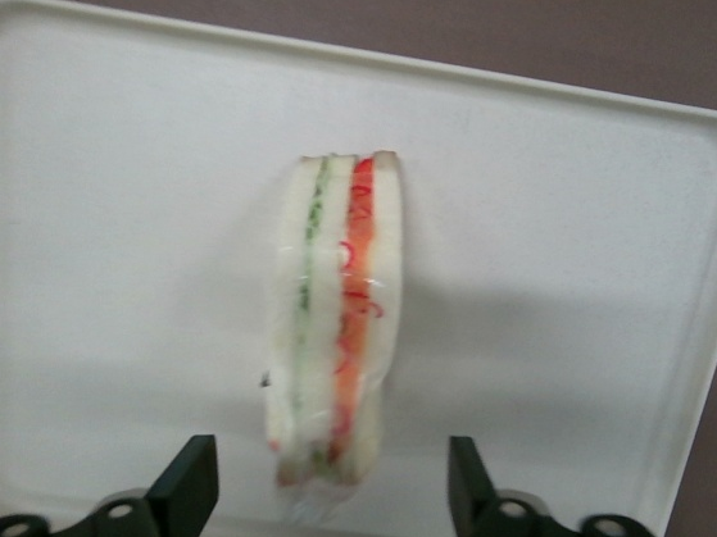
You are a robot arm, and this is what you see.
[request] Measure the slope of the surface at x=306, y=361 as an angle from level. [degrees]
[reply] 9 deg
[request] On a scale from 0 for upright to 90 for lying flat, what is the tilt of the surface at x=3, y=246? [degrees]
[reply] 88 deg
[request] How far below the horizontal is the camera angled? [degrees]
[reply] 82 deg
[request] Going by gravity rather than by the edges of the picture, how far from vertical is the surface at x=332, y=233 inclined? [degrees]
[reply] 46 deg
